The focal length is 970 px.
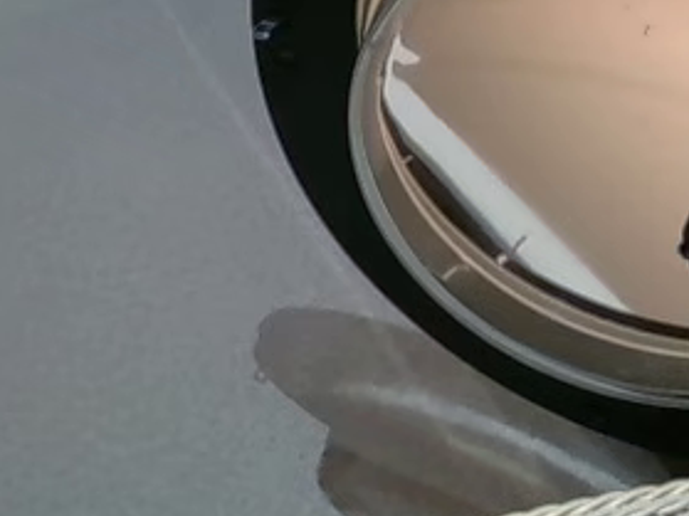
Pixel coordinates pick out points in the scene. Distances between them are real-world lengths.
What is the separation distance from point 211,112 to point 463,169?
725 millimetres

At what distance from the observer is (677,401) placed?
46.3 cm

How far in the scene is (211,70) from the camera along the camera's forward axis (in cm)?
121.8

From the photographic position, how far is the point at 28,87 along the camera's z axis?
3.905ft

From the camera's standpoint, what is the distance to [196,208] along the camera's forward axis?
1.022 m

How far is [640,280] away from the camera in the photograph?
45.6cm

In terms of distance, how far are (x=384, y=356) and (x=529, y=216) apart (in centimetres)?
43.1

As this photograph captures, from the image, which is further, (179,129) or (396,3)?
(179,129)

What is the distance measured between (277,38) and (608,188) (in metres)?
0.180

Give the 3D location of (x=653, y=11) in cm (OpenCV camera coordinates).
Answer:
(11.8, -9.6, 39.1)

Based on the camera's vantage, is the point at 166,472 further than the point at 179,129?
No

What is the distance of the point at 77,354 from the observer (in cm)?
87.5

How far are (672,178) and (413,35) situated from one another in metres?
0.122

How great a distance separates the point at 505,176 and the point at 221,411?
0.446m

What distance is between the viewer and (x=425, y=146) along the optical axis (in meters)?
0.466

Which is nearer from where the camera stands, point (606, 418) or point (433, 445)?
point (606, 418)

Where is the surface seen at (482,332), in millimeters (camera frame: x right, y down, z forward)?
(64, 34, 493)

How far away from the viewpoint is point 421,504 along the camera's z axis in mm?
780

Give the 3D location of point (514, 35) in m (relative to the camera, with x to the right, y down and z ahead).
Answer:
(0.071, -0.095, 0.421)

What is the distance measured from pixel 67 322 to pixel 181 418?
0.523 ft

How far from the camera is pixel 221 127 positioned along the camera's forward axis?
44.39 inches

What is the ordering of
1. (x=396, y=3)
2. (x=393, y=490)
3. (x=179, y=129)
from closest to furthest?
1. (x=396, y=3)
2. (x=393, y=490)
3. (x=179, y=129)

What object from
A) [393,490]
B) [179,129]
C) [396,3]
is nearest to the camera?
[396,3]
